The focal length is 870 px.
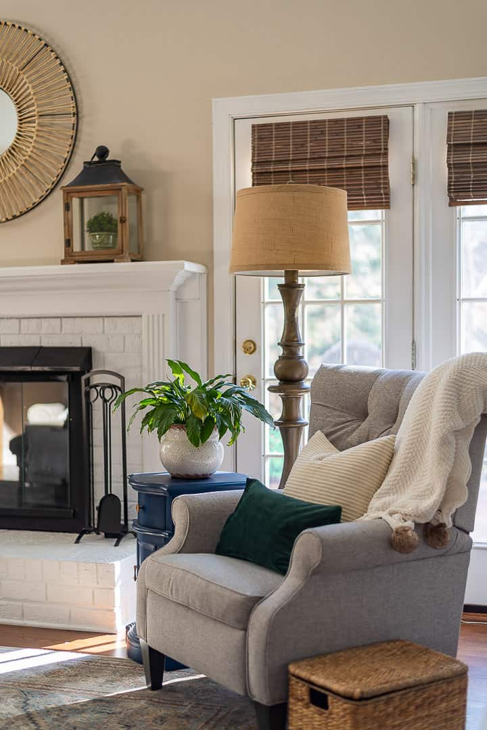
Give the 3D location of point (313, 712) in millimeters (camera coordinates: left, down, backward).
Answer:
(-176, 873, -2188)

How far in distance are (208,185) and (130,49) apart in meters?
0.73

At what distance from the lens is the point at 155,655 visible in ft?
9.26

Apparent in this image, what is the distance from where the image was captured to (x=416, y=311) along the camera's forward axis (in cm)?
366

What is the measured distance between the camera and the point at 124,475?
149 inches

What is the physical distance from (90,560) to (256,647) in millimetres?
1410

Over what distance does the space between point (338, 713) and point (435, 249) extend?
2.11 meters

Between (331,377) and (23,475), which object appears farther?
(23,475)

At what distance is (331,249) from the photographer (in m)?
3.09

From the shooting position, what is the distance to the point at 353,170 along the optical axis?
3703 mm

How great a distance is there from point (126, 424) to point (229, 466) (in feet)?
1.64

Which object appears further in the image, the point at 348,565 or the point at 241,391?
the point at 241,391

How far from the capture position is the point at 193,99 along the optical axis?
3904 mm

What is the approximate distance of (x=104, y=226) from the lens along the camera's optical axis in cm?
386

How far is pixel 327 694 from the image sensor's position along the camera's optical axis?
7.08 ft

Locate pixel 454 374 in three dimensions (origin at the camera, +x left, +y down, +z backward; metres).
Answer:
(-0.62, 0.03, -2.56)

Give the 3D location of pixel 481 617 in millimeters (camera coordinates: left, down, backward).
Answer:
(-987, 1047, -3617)

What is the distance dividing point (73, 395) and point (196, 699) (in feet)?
5.43

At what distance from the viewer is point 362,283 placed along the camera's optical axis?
12.3 feet

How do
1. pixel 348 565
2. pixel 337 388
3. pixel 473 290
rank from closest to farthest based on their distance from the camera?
pixel 348 565, pixel 337 388, pixel 473 290

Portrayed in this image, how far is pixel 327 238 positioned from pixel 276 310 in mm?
836

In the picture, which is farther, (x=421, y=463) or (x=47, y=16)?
(x=47, y=16)

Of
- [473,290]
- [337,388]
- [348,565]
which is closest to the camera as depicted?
[348,565]
